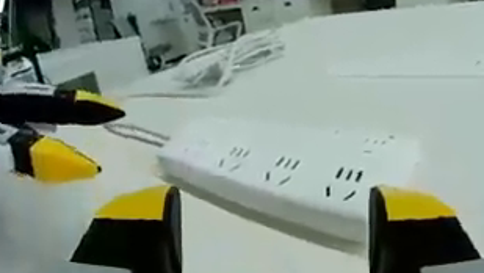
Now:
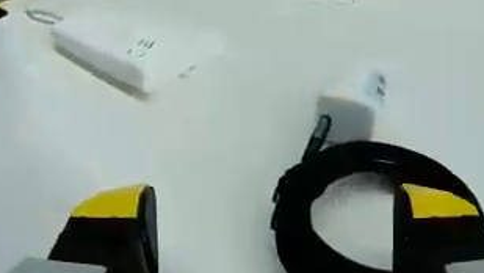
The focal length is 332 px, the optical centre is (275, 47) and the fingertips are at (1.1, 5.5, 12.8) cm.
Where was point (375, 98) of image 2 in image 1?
out of view
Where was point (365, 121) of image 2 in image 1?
out of view
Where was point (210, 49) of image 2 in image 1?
[407, 156]
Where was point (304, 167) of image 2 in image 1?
out of view
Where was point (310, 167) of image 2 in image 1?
out of view
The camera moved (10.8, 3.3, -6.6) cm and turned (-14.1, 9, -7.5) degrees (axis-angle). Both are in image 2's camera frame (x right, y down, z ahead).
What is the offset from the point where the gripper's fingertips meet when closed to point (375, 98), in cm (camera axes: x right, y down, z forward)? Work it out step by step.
In image 1: out of view, so can't triangulate
Depth ~ 17.4 cm
Right of the camera ~ 5.4 cm
Down from the camera ~ 2.7 cm
From the fingertips = (right, down, depth) - fingertips = (5.4, 2.7, 17.4) - (1.1, 5.5, 12.8) = (4.3, -2.8, 4.6) cm
Is that point where the fingertips would close? no
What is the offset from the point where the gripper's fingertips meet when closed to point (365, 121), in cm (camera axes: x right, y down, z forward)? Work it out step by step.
In image 1: out of view, so can't triangulate
Depth ~ 17.3 cm
Right of the camera ~ 4.9 cm
Down from the camera ~ 4.0 cm
From the fingertips = (right, down, depth) - fingertips = (4.9, 4.0, 17.3) - (1.1, 5.5, 12.8) = (3.8, -1.5, 4.5) cm
Is that point where the fingertips would close? no
